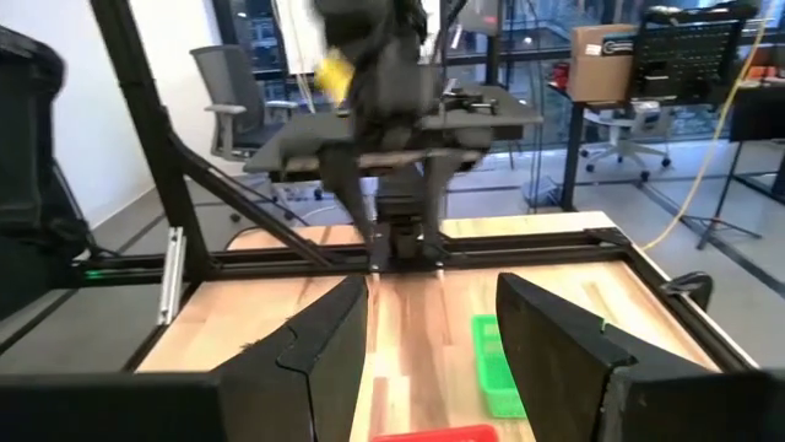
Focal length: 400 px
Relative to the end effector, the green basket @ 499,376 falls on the right.
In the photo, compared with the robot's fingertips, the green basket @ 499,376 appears lower.
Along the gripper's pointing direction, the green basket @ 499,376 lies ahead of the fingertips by 28.0 cm.
